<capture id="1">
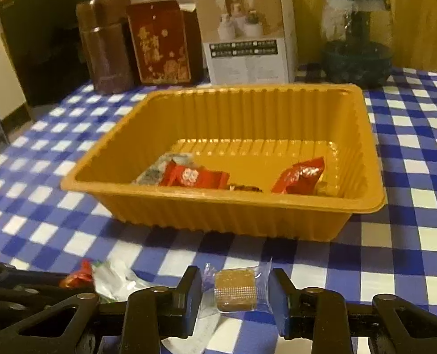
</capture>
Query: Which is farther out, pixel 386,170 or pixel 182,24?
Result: pixel 182,24
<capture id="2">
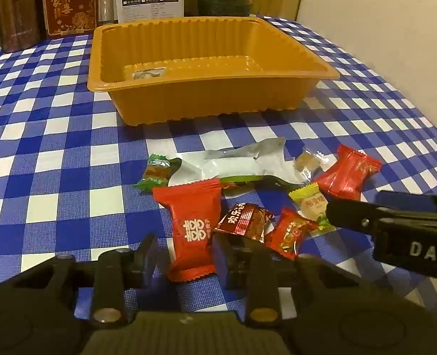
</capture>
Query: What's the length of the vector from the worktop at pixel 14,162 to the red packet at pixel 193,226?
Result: 0.192 metres
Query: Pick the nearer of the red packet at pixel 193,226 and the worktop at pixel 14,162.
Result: the red packet
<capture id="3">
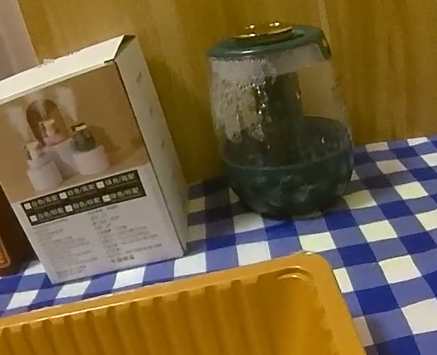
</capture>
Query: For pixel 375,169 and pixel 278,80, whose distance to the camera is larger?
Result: pixel 375,169
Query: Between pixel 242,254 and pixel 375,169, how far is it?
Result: 0.192 metres
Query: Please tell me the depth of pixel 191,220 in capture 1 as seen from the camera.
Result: 0.288 metres
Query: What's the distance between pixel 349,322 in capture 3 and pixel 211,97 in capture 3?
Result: 0.270 metres
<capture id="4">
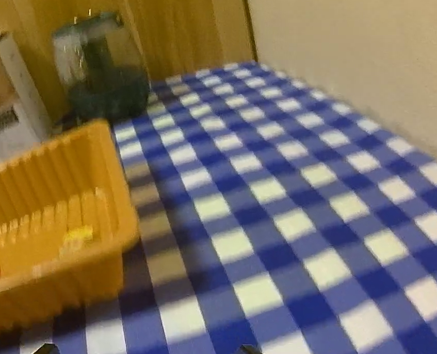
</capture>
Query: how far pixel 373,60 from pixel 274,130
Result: 0.154 metres
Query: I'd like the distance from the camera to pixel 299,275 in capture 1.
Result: 0.246 metres
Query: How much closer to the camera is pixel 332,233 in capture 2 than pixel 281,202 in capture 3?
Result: 0.212 metres
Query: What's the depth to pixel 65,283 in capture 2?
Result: 0.069 metres
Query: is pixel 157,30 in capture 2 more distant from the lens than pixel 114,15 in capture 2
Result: no
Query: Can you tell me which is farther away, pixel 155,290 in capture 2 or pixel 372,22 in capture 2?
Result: pixel 372,22 in capture 2
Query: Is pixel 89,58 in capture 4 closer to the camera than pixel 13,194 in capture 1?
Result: no
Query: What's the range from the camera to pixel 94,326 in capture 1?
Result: 0.077 metres
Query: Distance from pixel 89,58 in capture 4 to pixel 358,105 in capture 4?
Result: 0.363 metres
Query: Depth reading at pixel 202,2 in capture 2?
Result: 0.508 metres
